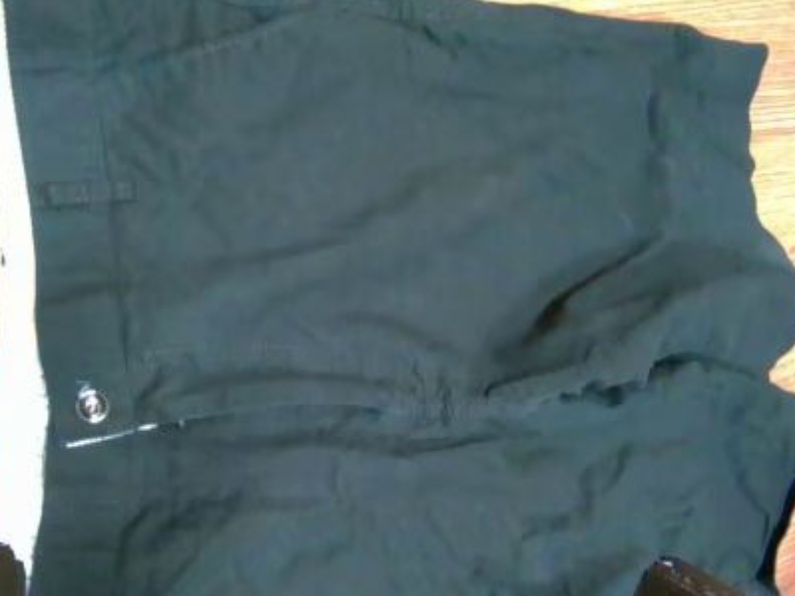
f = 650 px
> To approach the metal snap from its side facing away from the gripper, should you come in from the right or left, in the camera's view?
Left.
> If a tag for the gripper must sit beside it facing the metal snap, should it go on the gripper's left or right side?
Left.
